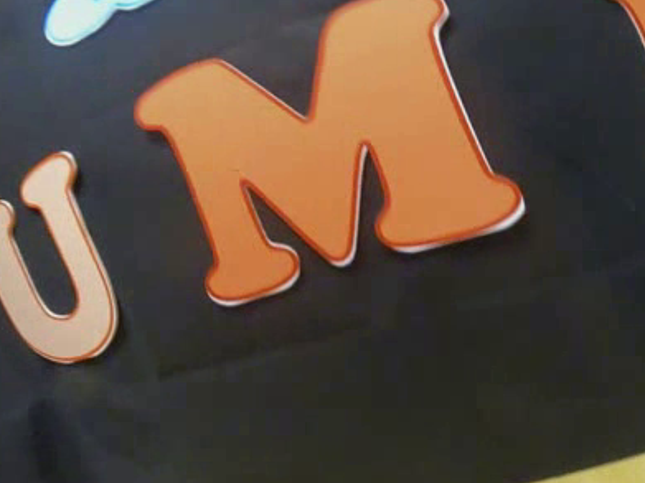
quick q: pixel column 43, row 478 under 40 cm from the cam? Return JSON.
=> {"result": false}
Please report the distance between the lens and pixel column 35, row 440. Measure in centimeters. Return JSON.
=> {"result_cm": 68.9}
Can you tell how far pixel column 144, row 159 is from the camera in centimeters? Return JSON.
=> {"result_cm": 59.4}
What's farther from the viewpoint: pixel column 243, row 407 or pixel column 447, row 132? Return JSON.
=> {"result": "pixel column 243, row 407"}
Estimate the distance that separates pixel column 243, row 407 and pixel column 144, row 159. Measure in centimeters. Return JSON.
=> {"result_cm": 36.5}
